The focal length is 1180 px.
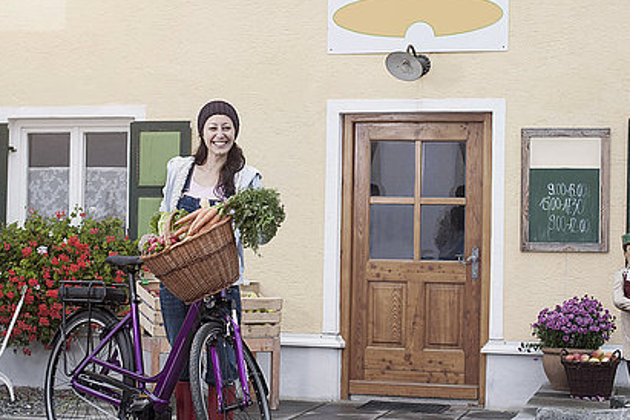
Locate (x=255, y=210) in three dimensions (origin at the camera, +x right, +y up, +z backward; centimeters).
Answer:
(-26, 0, -506)

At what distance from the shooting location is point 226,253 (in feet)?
16.7

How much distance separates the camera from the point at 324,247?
8859 mm

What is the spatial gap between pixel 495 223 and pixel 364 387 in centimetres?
158

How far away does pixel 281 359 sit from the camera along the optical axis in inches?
349

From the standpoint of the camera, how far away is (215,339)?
5.19m

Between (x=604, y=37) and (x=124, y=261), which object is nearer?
(x=124, y=261)

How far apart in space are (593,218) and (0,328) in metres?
4.54

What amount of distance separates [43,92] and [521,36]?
379 centimetres

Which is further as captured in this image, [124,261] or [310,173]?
[310,173]

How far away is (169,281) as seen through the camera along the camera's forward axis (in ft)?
16.7

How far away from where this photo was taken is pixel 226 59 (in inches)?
359

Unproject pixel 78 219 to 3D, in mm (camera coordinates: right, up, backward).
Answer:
(-1889, -80, -9398)

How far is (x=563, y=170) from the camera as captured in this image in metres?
8.49

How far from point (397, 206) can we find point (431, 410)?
1560 mm

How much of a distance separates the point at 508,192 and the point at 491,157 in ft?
1.00

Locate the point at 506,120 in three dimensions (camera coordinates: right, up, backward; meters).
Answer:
(1.40, 0.65, -8.62)

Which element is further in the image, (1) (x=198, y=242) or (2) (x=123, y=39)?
(2) (x=123, y=39)

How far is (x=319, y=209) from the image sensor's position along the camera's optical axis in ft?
29.2

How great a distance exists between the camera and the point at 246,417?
511 centimetres

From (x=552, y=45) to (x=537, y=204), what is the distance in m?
1.17
